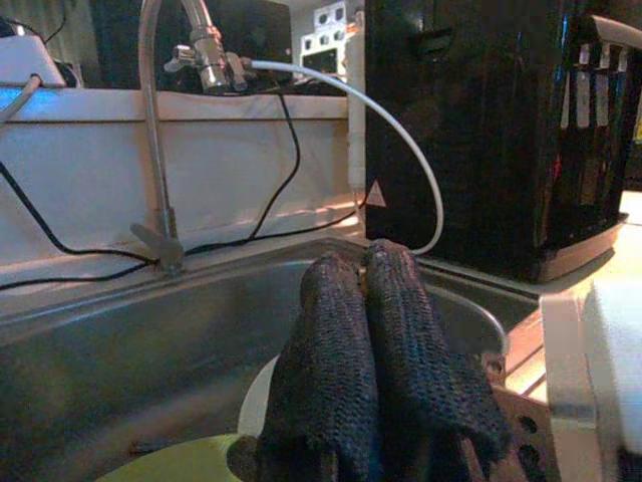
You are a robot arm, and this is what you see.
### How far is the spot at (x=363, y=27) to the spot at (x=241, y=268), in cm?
38.9 centimetres.

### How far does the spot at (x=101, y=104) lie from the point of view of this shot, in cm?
47.4 centimetres.

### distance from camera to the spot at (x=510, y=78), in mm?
444 millimetres.

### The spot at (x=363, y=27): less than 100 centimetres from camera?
Yes.

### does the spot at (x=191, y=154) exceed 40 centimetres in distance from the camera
Yes.

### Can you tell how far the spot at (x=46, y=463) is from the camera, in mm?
401 millimetres.

